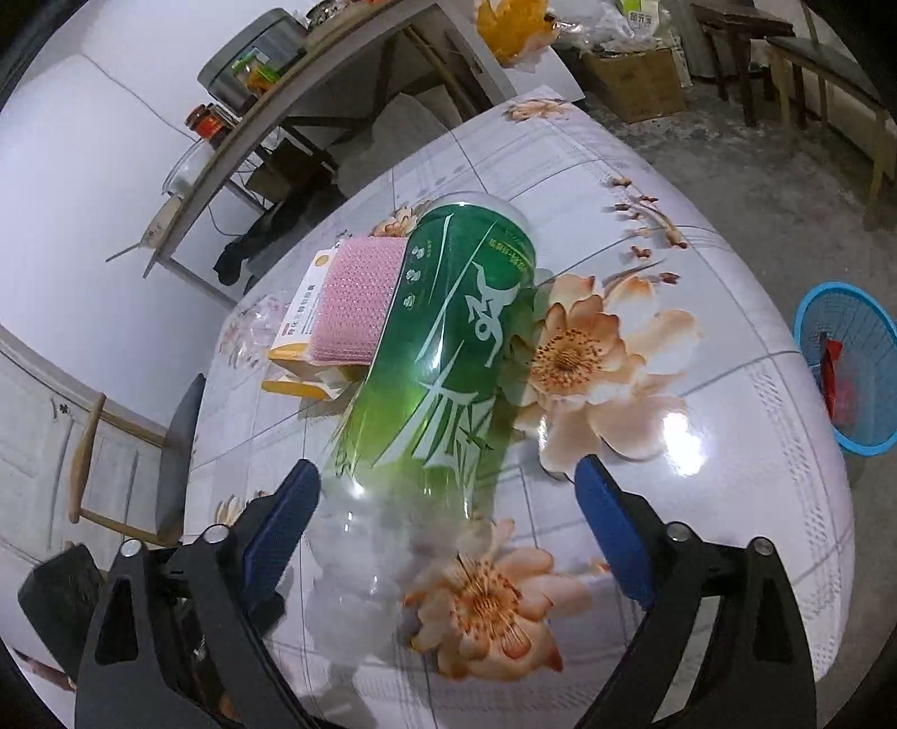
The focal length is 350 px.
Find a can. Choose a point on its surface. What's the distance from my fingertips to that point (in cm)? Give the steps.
Where the fingertips would meet: at (446, 465), depth ≈ 12.9 cm
Can: at (412, 434), depth ≈ 12.4 cm
Forward = object depth − fingertip depth = 12.4 − 12.9 = -0.5 cm
Right of the fingertips ≈ -1.2 cm
Down from the fingertips ≈ -1.3 cm
Total distance = √(forward² + right² + down²) = √((-0.5)² + (-1.2)² + (-1.3)²) = 1.8 cm
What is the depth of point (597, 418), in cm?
14.2
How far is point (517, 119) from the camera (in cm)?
31.1
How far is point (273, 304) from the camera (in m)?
0.324
